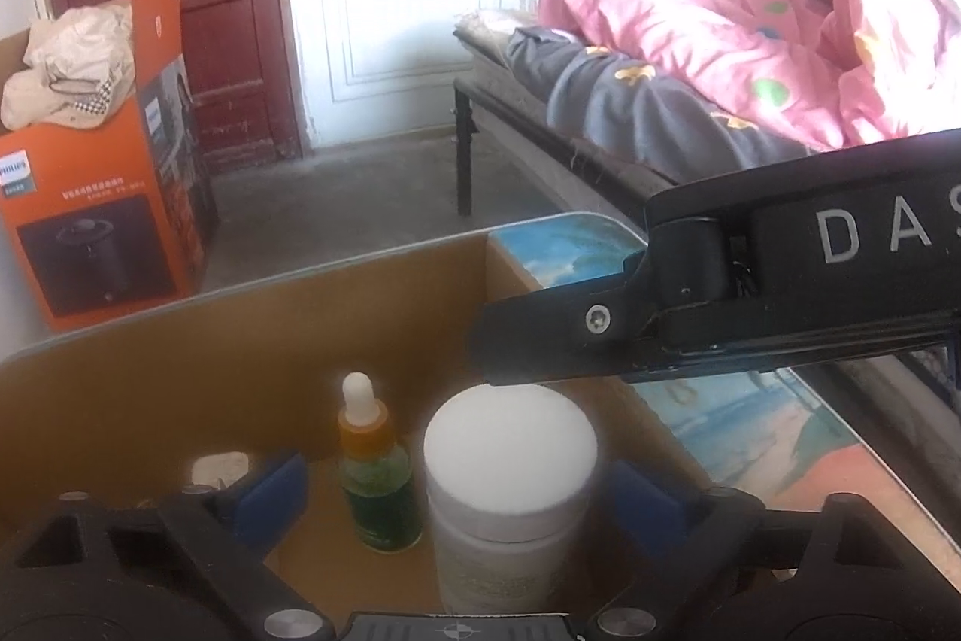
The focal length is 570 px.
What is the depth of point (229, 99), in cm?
164.7
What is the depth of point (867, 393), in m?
0.337
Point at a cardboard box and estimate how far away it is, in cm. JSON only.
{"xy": [110, 211], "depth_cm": 99.5}
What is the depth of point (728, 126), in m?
0.527
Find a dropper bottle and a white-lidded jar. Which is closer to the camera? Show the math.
Dropper bottle: at (377, 469), depth ~ 21.0 cm
White-lidded jar: at (510, 455), depth ~ 15.6 cm
Comparison: 15.6 < 21.0
Closer to the camera: white-lidded jar
